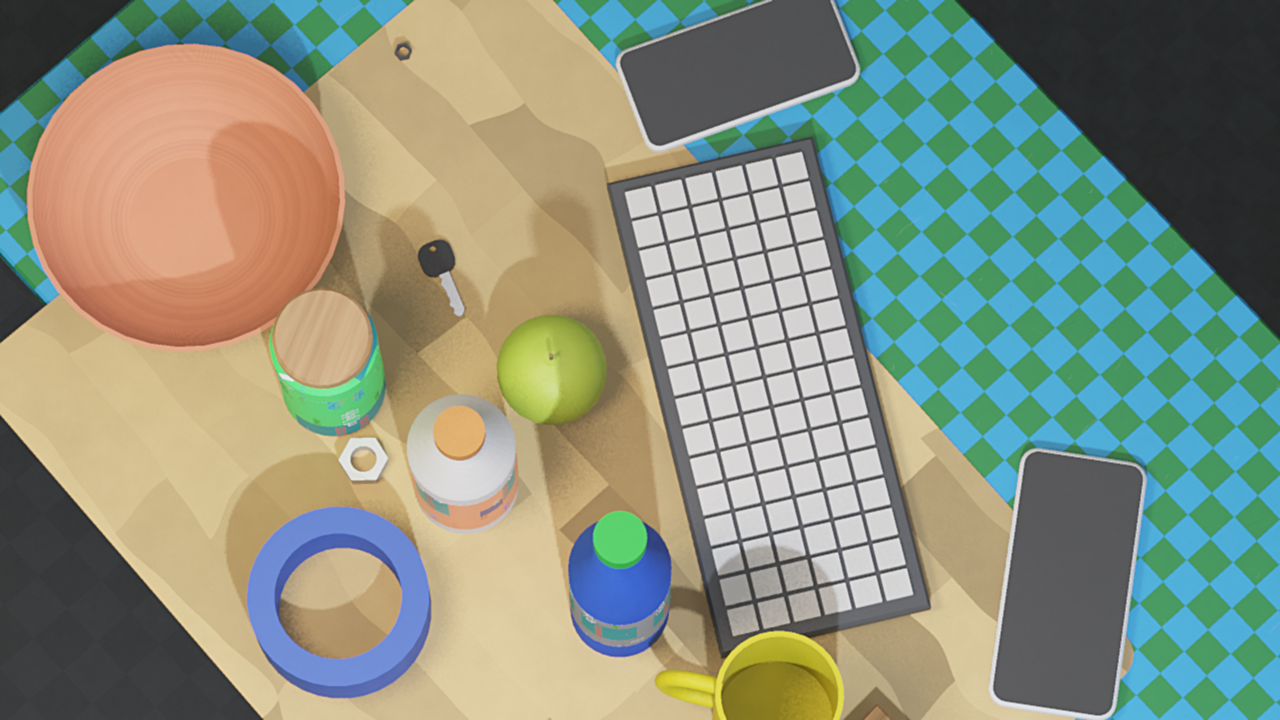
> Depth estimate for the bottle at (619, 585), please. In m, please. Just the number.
2.98
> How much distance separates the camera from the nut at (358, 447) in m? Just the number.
3.17
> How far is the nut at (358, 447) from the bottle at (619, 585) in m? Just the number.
0.25
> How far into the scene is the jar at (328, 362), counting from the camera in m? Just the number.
3.05
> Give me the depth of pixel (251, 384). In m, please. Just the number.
3.19
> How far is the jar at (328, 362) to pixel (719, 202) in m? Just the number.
0.29
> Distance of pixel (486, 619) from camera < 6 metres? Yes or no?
Yes.
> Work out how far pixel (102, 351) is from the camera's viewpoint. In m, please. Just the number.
3.19
